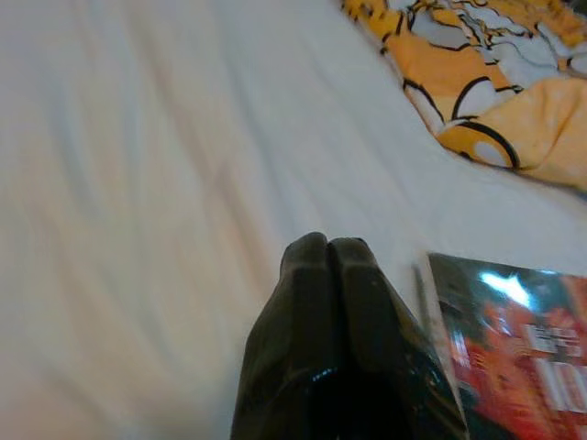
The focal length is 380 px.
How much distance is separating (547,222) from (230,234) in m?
0.247

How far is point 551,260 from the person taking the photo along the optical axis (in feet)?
0.848

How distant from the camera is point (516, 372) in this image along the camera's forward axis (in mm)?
180

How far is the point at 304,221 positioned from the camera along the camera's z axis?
0.650ft

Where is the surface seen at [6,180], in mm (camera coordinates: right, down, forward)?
(-124, -17, 157)

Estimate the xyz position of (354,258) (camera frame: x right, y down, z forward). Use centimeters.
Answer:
(1.2, 0.8, 7.9)

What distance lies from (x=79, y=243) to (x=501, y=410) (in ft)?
0.642

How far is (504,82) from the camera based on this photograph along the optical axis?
372 millimetres

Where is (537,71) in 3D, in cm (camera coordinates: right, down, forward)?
(28.0, -17.6, 43.8)

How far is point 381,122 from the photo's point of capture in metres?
0.292

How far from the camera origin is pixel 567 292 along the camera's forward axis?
0.734 feet

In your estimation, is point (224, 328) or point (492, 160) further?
point (492, 160)

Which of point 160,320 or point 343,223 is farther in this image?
point 343,223

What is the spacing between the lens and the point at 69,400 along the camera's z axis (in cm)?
12.0

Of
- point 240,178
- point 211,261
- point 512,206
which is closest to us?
point 211,261

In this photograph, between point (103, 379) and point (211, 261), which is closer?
point (103, 379)

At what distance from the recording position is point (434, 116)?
1.066ft

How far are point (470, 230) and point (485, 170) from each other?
0.084 metres

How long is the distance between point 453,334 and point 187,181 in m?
0.151

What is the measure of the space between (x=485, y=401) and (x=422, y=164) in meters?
0.165

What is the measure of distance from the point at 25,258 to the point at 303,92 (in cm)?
20.7

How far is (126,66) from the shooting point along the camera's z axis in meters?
0.226

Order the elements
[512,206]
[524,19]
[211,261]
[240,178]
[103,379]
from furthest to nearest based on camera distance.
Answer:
[524,19], [512,206], [240,178], [211,261], [103,379]
